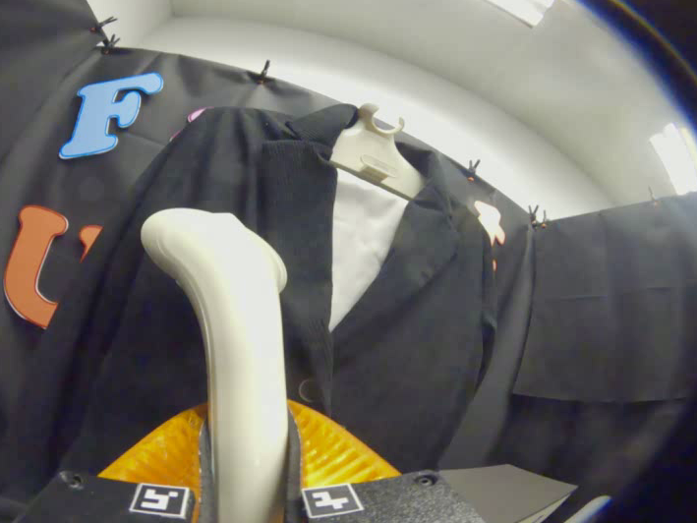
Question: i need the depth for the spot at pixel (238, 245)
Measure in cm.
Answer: It's about 13.0 cm away.

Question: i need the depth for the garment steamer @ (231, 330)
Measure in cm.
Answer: It's about 11.1 cm away.

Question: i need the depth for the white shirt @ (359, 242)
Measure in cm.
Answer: It's about 29.6 cm away.

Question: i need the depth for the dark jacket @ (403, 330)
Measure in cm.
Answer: It's about 27.9 cm away.

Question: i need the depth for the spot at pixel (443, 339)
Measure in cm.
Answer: It's about 30.7 cm away.

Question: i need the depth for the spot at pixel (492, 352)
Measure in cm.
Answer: It's about 35.4 cm away.

